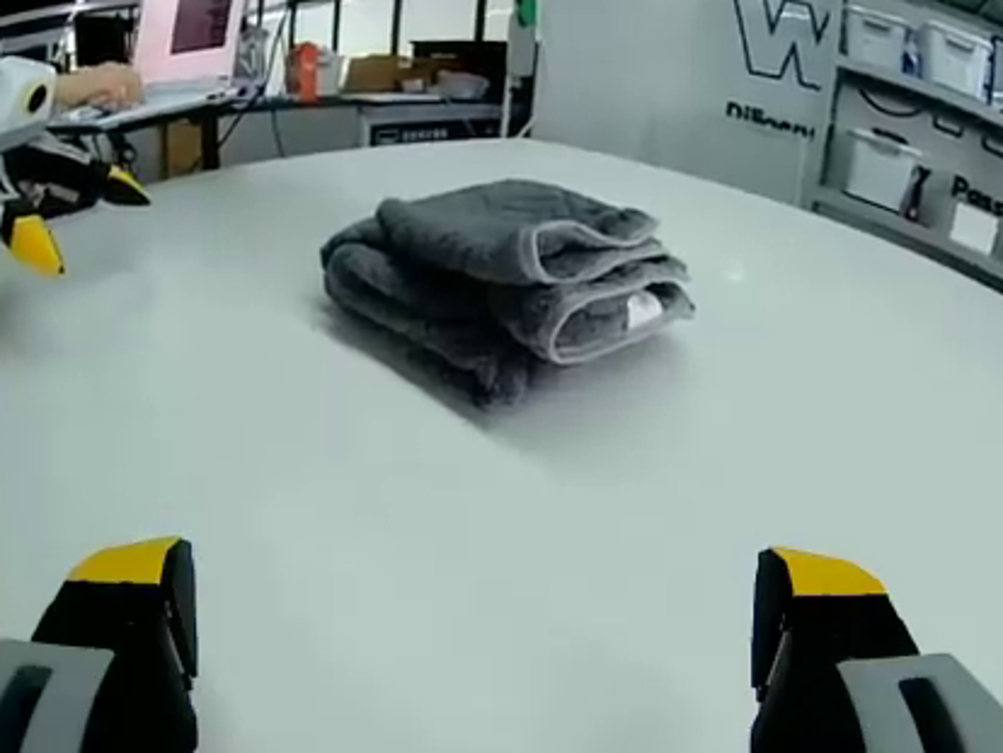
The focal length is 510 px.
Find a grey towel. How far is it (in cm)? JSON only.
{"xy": [512, 231], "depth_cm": 24.6}
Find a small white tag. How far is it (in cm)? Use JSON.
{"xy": [643, 318], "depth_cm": 27.3}
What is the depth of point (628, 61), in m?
2.418
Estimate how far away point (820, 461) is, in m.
0.215
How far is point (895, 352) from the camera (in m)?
0.331
